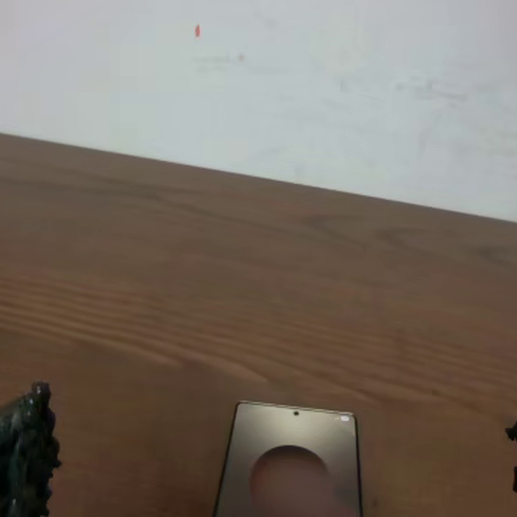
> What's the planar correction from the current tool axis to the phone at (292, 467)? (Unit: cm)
0.3 centimeters left, then 15.0 centimeters down
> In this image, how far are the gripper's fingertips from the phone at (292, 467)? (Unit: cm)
~18.8 centimeters
